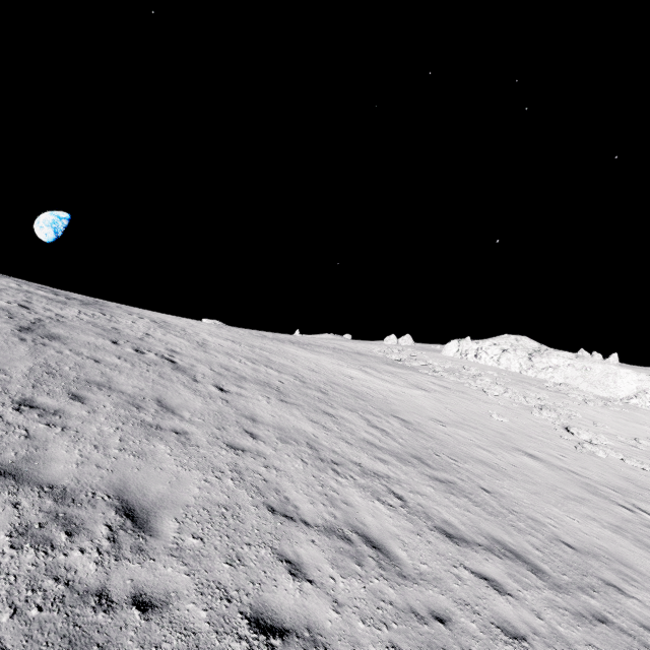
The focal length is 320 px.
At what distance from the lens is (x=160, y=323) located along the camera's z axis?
23125mm

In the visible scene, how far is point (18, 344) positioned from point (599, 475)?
23.8m

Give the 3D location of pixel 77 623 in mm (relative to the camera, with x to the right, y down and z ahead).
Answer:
(-2313, 2787, 3039)

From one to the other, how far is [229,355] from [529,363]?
1350 inches

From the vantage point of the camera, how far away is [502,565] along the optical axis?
6906 millimetres

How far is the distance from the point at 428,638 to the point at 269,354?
1865 cm

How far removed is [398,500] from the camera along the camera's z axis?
26.3ft

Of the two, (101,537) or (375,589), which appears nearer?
(101,537)

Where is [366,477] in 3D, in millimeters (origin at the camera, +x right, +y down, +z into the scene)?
(1086, 4034, 8578)

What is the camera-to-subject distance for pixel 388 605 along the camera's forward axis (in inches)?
186

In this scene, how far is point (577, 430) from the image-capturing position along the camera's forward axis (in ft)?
67.8

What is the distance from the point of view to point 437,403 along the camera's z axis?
67.5 ft

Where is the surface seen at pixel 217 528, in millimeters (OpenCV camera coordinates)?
(-1615, 3069, 4898)

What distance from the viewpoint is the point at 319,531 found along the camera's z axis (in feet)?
19.0

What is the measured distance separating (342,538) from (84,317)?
1664cm

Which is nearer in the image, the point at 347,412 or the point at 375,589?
the point at 375,589

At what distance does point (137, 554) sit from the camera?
3.98 meters

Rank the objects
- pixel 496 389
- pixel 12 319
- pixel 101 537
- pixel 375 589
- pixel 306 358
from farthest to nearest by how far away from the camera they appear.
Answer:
pixel 496 389 > pixel 306 358 > pixel 12 319 > pixel 375 589 > pixel 101 537

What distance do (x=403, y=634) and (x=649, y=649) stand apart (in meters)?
5.51

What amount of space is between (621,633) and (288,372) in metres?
14.7

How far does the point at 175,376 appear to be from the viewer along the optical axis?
441 inches

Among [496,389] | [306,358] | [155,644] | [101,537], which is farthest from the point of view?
[496,389]

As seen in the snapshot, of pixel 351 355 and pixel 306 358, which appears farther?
pixel 351 355
